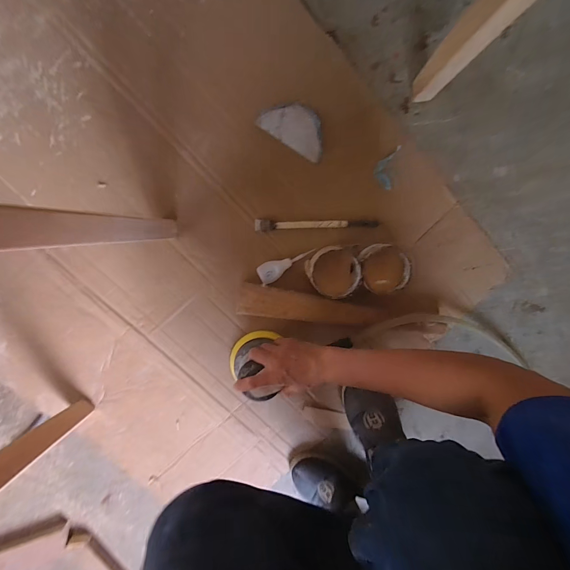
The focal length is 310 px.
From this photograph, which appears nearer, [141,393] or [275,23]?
[275,23]

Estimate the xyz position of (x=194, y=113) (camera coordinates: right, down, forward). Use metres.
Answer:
(-0.142, -0.271, 0.486)

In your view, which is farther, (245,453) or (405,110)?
(245,453)

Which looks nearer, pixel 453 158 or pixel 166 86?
pixel 166 86

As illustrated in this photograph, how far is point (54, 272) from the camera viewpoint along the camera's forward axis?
50.9 centimetres

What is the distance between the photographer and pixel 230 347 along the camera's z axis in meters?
0.56

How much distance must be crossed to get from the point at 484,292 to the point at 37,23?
837mm

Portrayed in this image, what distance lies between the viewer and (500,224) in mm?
542

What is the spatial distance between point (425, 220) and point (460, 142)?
0.14 meters

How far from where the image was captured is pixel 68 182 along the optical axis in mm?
490

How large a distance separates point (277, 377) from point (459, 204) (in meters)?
0.42

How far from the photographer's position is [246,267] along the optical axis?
1.792 ft

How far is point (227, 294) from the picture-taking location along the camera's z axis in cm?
54.7

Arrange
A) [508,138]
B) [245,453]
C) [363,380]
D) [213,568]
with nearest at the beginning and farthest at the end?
[213,568]
[363,380]
[508,138]
[245,453]

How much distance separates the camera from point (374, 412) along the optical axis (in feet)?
1.81

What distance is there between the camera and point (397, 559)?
32.0cm

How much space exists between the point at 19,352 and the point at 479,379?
675 mm

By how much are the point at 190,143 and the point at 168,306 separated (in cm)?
27.2

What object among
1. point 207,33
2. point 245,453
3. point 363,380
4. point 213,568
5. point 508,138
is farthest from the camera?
point 245,453

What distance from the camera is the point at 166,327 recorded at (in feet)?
1.78

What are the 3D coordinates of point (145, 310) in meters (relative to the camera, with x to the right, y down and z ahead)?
(-0.242, 0.044, 0.533)

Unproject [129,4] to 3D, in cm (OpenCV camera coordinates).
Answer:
(-22.8, -41.0, 44.9)

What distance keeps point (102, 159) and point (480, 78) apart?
62.8 centimetres
